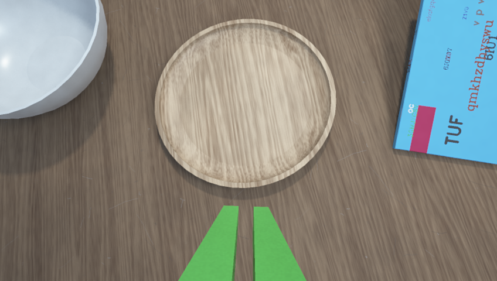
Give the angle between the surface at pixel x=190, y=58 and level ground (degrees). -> 21
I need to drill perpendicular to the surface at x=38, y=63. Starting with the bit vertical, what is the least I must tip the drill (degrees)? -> 0
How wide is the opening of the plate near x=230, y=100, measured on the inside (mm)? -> 183
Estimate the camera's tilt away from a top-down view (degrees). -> 16
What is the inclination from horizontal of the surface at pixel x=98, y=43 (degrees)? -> 80
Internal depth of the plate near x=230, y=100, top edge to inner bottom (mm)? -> 12
